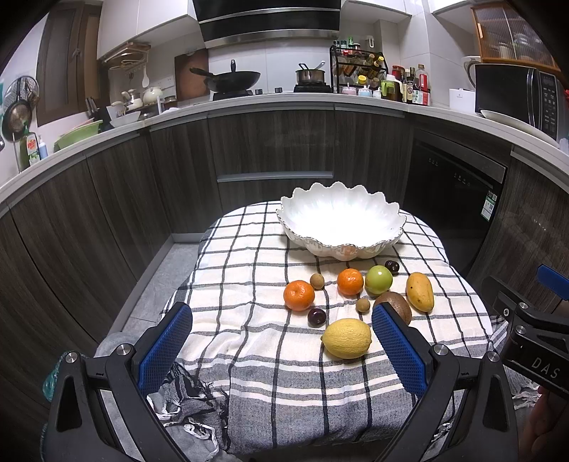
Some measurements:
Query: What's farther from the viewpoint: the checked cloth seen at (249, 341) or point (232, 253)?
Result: Probably point (232, 253).
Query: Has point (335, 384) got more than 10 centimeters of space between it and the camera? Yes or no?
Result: yes
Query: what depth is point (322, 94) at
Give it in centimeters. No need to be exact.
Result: About 79 centimeters from the camera.
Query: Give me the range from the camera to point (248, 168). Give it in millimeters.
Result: Its depth is about 1034 millimeters.
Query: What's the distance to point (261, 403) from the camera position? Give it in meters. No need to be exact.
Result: Close to 0.21 meters.
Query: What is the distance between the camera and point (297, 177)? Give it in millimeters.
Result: The camera is 1045 millimeters from point (297, 177).
